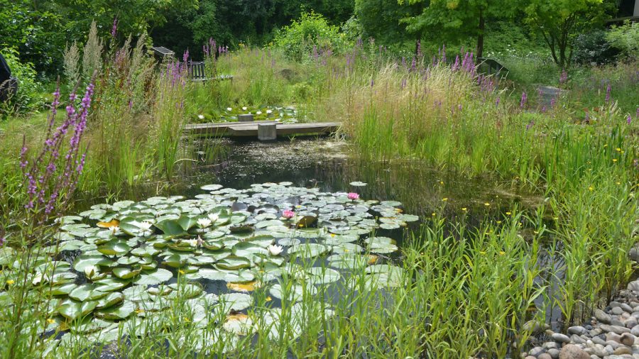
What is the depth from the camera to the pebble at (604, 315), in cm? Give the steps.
Edges: (594, 311), (611, 322)
Physical size across the line of sight ≈ 10.1 cm
Size in pixels = √((611 - 594)² + (322 - 311)²) = 20 px
Focal length ≈ 550 px
Distance from the camera = focal length × physical size / size in pixels = 550 × 10.1 / 20 = 277.8 cm
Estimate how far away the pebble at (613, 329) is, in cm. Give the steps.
Edges: (599, 326), (630, 332)
Physical size across the line of sight ≈ 14.6 cm
Size in pixels = √((630 - 599)² + (332 - 326)²) = 32 px
Distance from the camera = focal length × physical size / size in pixels = 550 × 14.6 / 32 = 250.9 cm
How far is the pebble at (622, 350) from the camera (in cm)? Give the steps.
Edges: (613, 351), (632, 351)
Physical size across the line of sight ≈ 8.1 cm
Size in pixels = 632 - 613 = 19 px
Distance from the camera = focal length × physical size / size in pixels = 550 × 8.1 / 19 = 234.5 cm
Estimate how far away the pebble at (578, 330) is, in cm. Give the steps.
Edges: (567, 330), (586, 330)
Physical size across the line of sight ≈ 8.9 cm
Size in pixels = 586 - 567 = 19 px
Distance from the camera = focal length × physical size / size in pixels = 550 × 8.9 / 19 = 257.6 cm
